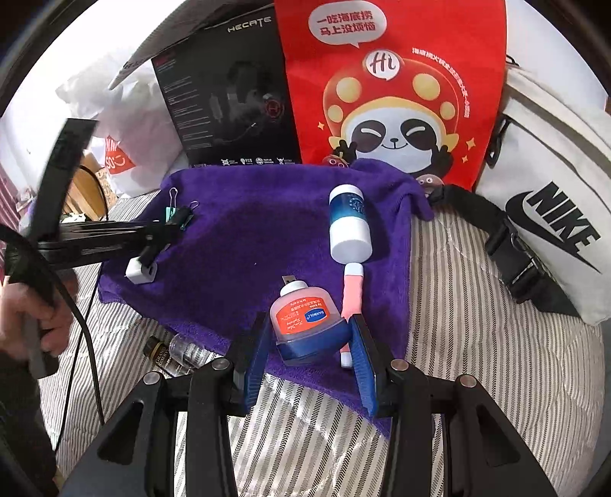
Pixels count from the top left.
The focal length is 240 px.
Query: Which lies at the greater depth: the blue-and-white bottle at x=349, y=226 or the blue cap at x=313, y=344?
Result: Probably the blue-and-white bottle.
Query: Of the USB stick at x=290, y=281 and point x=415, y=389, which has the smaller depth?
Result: Point x=415, y=389 is in front.
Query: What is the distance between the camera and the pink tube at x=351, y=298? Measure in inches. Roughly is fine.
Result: It's roughly 7 inches from the lens.
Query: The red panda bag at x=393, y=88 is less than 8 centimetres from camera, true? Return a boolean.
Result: false
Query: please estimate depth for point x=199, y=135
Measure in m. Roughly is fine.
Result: About 0.30 metres.
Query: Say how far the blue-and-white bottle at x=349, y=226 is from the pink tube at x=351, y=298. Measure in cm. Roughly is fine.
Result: That's roughly 6 centimetres.
